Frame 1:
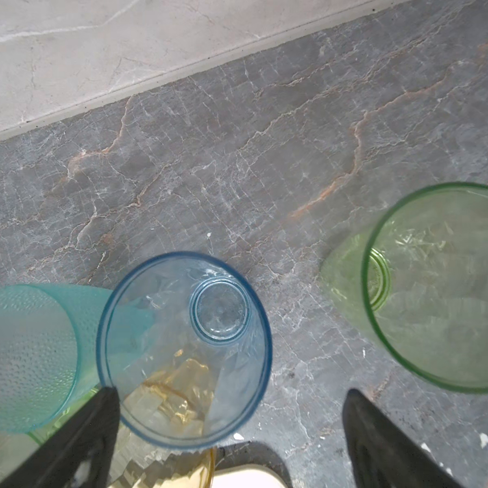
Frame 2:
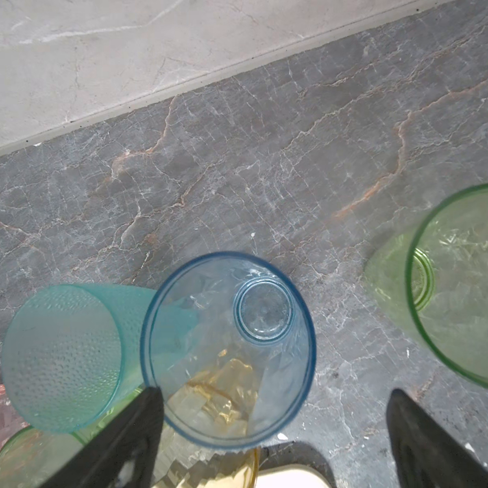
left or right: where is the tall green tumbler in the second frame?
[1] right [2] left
2
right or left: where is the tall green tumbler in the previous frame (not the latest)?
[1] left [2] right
1
